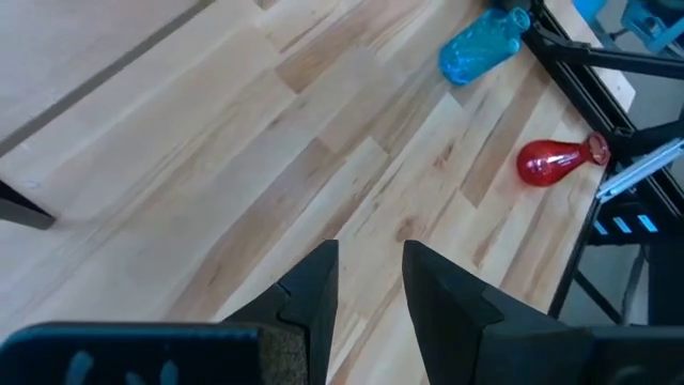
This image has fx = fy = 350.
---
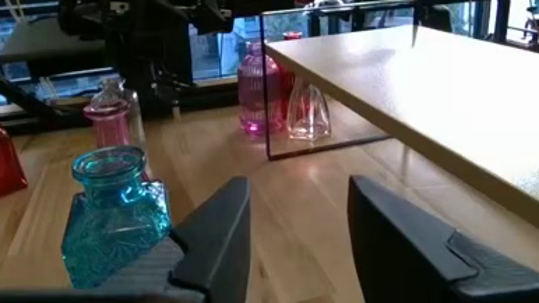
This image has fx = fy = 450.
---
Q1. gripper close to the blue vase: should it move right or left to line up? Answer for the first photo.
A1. right

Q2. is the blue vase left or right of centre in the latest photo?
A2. left

